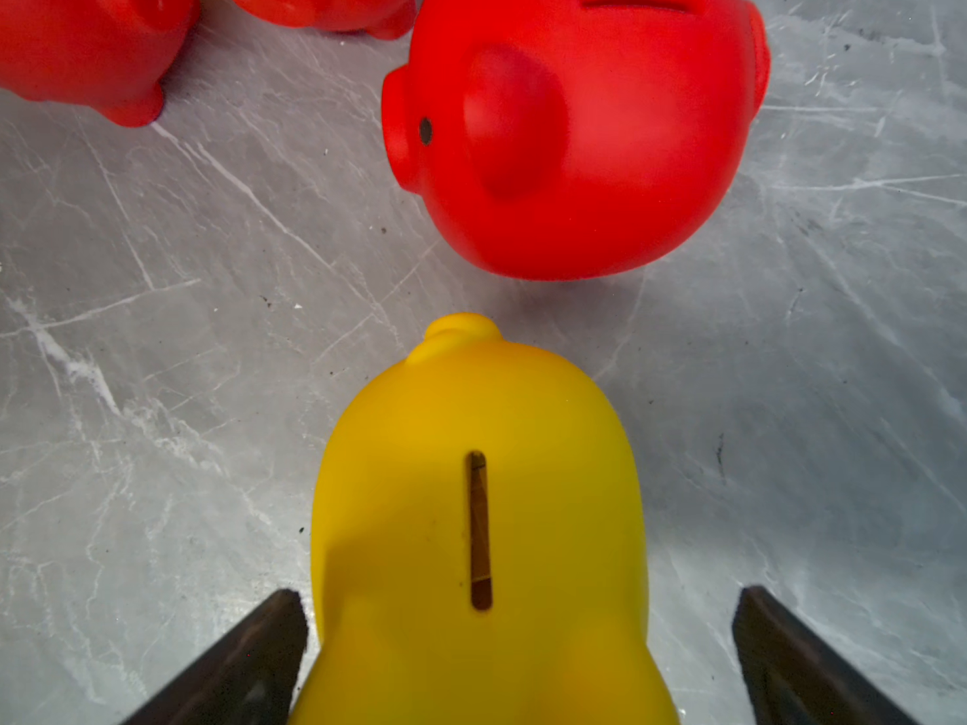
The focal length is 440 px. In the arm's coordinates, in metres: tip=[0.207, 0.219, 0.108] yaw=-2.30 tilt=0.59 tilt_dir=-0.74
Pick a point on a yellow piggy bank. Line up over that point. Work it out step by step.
Yellow piggy bank: pixel (477, 498)
Where the gripper would land: (524, 614)
Offset right in the image ~ -0.010 m
Offset up in the image ~ 0.023 m
Image right, in the arm's axes = (cos(yaw), sin(yaw)) = (cos(-2.30), sin(-2.30)) = (-0.666, -0.746)
Image up, in the arm's axes = (-sin(yaw), cos(yaw)) = (0.746, -0.666)
Move = offset right * image right + offset up * image up = -0.010 * (-0.666, -0.746) + 0.023 * (0.746, -0.666) = (0.024, -0.008) m
Goal = tip + move = (0.207, 0.219) + (0.024, -0.008) = (0.231, 0.211) m
Distance to move = sqrt(0.024**2 + (-0.008)**2) = 0.025 m
Lined up before the move (within 0.02 m)? 0.025 >= 0.02, so no
